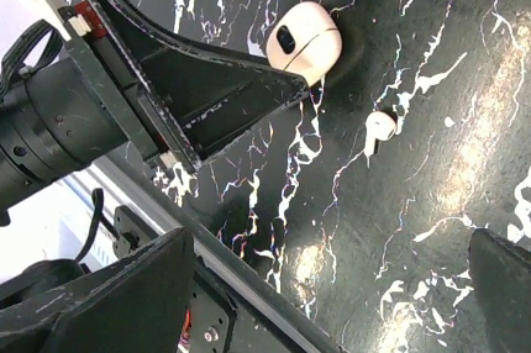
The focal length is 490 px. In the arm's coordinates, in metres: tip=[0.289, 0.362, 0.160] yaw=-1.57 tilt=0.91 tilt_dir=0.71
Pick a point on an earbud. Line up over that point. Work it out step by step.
Earbud: at (382, 126)
Where the gripper would land: (506, 160)
Offset right in the image ≈ -0.072 m
Offset up in the image ≈ 0.014 m
Image right, in the arm's axes = (cos(yaw), sin(yaw)) = (cos(-1.57), sin(-1.57)) = (0.001, -1.000)
Image up, in the arm's axes = (-sin(yaw), cos(yaw)) = (1.000, 0.001)
Move = offset right * image right + offset up * image up = -0.072 * (0.001, -1.000) + 0.014 * (1.000, 0.001) = (0.014, 0.072) m
Goal = tip + move = (0.289, 0.362) + (0.014, 0.072) = (0.303, 0.434) m
Length of the move = sqrt(0.014^2 + 0.072^2) = 0.073 m
Lined up already (within 0.02 m)? 0.073 >= 0.02, so no
